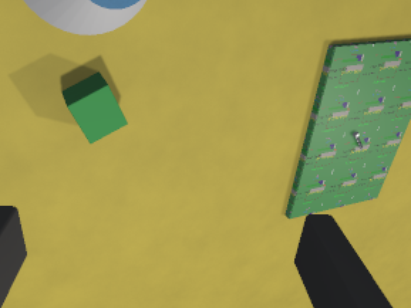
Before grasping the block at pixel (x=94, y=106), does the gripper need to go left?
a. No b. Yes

b. Yes

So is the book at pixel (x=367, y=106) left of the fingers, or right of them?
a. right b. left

a. right

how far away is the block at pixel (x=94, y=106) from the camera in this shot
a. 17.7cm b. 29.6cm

b. 29.6cm

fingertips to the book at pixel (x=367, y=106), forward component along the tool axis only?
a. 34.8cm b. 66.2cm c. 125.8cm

a. 34.8cm

